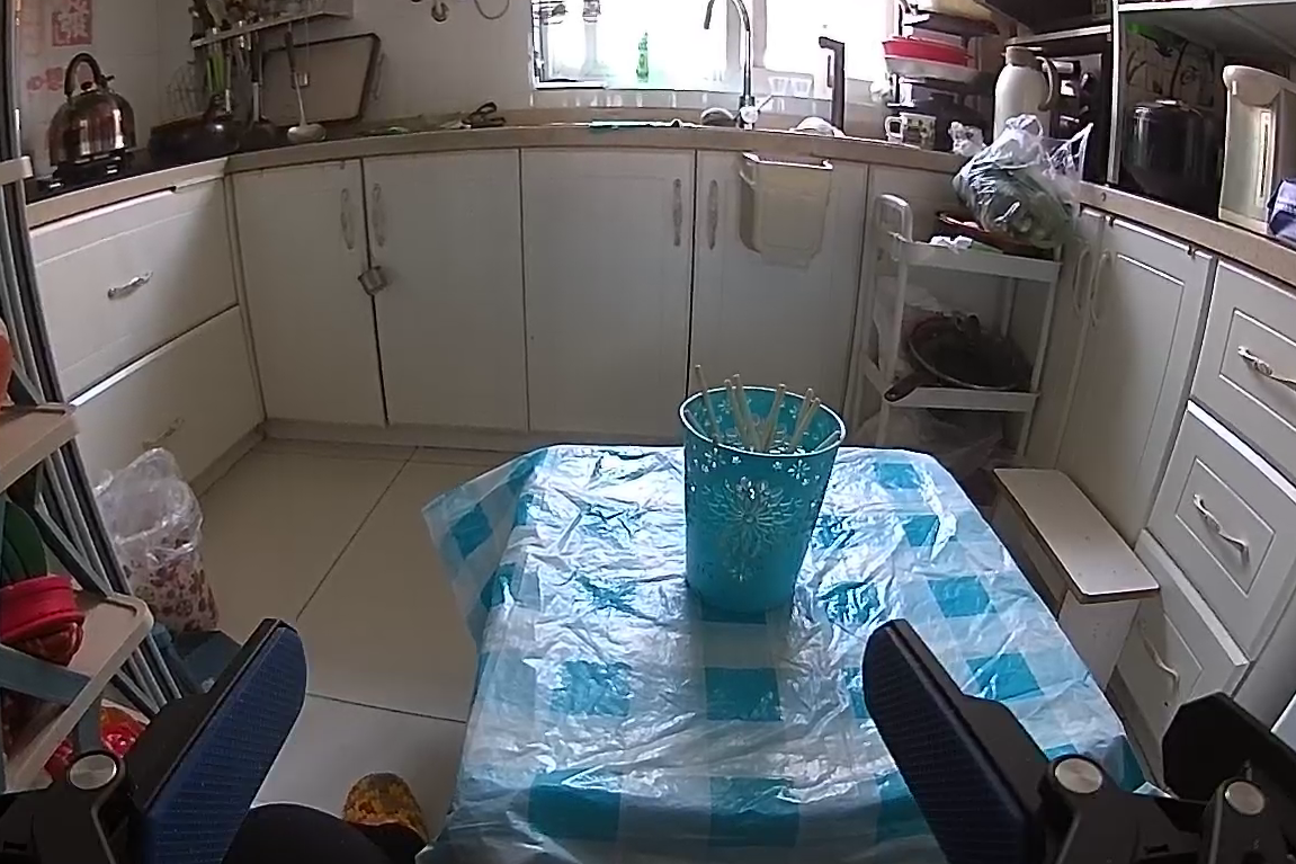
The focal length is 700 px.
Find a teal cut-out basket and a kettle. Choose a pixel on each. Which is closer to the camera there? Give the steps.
Teal cut-out basket: at (750, 505), depth ~ 51.0 cm
Kettle: at (92, 128), depth ~ 121.2 cm
Compare the depths: 51.0 < 121.2
Answer: teal cut-out basket
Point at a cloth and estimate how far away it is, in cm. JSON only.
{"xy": [643, 739], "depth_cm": 43.6}
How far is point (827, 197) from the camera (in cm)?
122.5
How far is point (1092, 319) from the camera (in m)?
1.001
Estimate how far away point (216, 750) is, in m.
0.080
